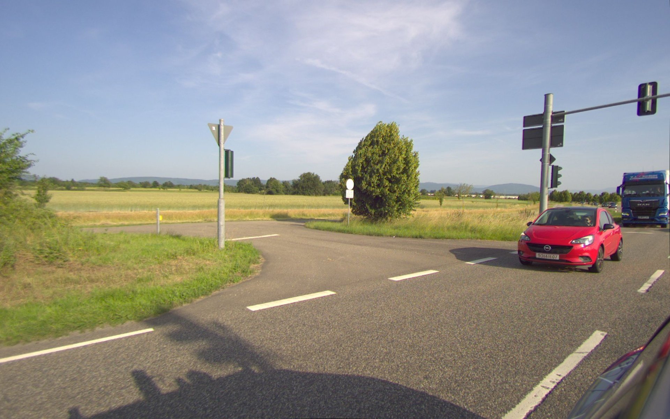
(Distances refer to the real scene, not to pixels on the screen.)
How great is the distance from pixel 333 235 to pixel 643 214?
889 inches

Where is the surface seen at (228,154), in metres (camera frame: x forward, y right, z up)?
(11.12, -3.29, 1.57)

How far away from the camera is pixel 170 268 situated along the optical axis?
26.3 feet

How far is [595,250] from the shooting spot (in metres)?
7.63

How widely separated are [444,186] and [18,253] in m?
69.1

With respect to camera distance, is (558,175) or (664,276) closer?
(664,276)

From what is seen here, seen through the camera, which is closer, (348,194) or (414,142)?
(348,194)

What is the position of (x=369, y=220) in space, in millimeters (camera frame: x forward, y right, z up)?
(22071, 2488, -932)

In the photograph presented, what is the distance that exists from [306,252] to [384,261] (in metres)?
2.93

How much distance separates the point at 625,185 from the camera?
2475 centimetres

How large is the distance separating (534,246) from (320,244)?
7.17 metres

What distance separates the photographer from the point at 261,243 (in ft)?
43.7

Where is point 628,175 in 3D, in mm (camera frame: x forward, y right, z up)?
(24824, 21359, 2083)

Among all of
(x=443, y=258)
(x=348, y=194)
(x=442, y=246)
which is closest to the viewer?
(x=443, y=258)

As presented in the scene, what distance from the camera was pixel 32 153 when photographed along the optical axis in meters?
12.3

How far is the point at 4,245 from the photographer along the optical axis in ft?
23.0

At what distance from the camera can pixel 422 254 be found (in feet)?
35.1

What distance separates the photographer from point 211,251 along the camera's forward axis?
419 inches

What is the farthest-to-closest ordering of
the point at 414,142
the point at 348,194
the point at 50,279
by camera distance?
the point at 414,142
the point at 348,194
the point at 50,279

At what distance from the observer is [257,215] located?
111 ft

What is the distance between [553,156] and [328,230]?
12.4m

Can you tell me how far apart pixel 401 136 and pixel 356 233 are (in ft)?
31.7

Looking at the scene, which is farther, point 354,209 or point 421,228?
point 354,209
